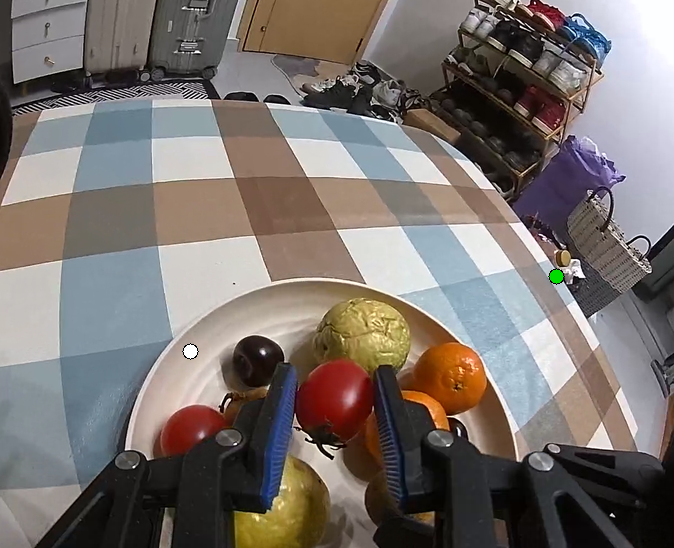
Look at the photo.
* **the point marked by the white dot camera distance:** 0.14 m
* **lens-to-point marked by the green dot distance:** 0.36 m
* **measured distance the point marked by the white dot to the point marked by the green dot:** 0.41 m
